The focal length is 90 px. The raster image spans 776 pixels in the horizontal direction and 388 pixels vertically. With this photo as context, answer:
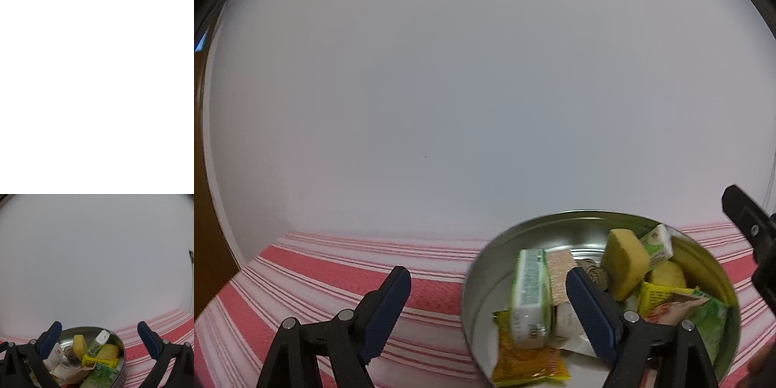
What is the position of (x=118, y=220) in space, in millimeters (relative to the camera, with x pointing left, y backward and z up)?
(-80, -273, 275)

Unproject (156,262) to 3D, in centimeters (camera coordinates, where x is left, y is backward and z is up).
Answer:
(-24.3, -31.2, 12.1)

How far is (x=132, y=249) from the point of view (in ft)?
0.990

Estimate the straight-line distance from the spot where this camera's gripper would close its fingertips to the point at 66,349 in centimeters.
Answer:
18.4

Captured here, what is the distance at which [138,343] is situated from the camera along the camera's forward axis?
233mm

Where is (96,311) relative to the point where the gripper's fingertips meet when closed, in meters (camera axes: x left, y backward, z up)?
(0.006, -0.223, -0.037)

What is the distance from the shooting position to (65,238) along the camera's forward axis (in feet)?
0.943

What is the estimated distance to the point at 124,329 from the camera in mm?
346

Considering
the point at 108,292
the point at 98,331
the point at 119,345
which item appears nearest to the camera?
the point at 119,345

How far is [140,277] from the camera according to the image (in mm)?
326

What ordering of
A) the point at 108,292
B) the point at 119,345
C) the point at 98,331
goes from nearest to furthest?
the point at 119,345, the point at 98,331, the point at 108,292

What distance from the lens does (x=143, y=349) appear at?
0.642 feet

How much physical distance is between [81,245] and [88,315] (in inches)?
10.50

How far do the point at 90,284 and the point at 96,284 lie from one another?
0.023 meters

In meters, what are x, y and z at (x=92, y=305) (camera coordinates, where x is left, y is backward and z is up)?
(0.018, -0.345, -0.054)

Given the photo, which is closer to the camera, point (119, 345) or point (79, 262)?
point (119, 345)

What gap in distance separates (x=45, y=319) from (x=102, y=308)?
0.868ft

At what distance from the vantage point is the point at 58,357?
0.613 ft

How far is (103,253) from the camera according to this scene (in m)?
0.304

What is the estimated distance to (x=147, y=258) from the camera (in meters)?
0.309

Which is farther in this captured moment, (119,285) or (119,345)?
(119,285)

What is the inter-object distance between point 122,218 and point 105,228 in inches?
3.47

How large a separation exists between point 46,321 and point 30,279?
203mm

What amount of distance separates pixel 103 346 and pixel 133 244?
0.362m

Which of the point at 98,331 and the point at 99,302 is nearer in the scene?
the point at 98,331

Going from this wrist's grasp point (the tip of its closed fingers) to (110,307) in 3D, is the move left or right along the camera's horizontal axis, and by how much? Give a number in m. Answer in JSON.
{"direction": "right", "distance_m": 0.045}

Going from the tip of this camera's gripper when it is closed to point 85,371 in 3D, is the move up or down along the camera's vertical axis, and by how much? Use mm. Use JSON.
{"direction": "down", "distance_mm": 98}
